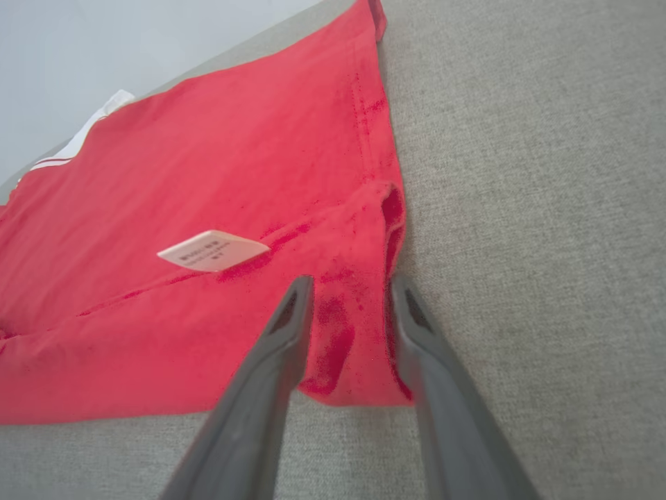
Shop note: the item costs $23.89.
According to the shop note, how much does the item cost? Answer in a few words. $23.89
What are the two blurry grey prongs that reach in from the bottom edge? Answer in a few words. Gripper fingers
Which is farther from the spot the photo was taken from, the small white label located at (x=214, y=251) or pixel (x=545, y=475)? the small white label located at (x=214, y=251)
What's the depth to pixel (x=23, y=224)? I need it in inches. 13 inches
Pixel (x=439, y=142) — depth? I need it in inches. 6 inches
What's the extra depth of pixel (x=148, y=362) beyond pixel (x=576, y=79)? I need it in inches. 1 inch
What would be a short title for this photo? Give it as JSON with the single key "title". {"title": "Red fabric on a grey surface"}
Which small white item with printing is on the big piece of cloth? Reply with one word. Label
